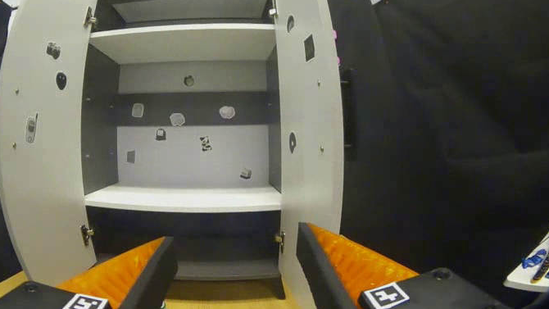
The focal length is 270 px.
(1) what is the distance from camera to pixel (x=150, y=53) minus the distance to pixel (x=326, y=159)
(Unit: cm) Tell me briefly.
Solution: The depth gap between pixel (x=326, y=159) and the farther pixel (x=150, y=53) is 31.6 cm.
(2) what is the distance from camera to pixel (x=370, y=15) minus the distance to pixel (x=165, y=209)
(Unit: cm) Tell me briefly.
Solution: The depth gap between pixel (x=165, y=209) and the farther pixel (x=370, y=15) is 62.1 cm.
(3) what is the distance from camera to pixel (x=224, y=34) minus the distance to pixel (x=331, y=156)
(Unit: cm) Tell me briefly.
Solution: The depth gap between pixel (x=331, y=156) and the farther pixel (x=224, y=34) is 24.0 cm.
